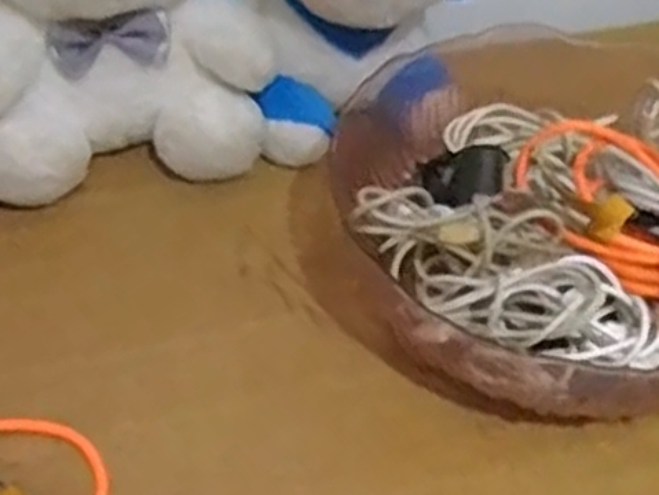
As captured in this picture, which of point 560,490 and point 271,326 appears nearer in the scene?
point 560,490

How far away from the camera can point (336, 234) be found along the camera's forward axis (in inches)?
22.66

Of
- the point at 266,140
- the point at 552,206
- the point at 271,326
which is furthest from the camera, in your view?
the point at 266,140

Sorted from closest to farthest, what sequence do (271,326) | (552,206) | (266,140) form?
(552,206) < (271,326) < (266,140)

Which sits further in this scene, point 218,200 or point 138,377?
point 218,200

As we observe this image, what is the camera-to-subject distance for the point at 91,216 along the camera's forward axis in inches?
23.50

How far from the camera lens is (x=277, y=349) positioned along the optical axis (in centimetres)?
52.9

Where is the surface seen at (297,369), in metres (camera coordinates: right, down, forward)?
(-0.017, 0.064, 0.520)

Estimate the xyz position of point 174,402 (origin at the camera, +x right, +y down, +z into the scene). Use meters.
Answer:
(-0.080, 0.079, 0.503)

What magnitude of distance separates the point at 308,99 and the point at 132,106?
0.11 metres

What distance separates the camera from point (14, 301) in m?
0.55

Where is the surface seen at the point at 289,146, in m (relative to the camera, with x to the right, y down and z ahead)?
(-0.025, -0.063, 0.609)

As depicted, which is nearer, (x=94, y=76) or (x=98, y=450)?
(x=98, y=450)

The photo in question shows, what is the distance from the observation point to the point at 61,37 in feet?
1.74

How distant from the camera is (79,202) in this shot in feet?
1.97

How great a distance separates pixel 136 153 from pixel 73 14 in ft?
0.40

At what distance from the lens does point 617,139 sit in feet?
1.70

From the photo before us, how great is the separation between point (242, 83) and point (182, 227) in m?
0.09

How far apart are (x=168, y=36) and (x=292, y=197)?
122mm

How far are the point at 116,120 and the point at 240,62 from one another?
0.297 ft

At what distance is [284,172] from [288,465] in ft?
0.67

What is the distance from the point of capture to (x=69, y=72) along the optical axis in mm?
555

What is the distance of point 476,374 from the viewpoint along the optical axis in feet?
1.54
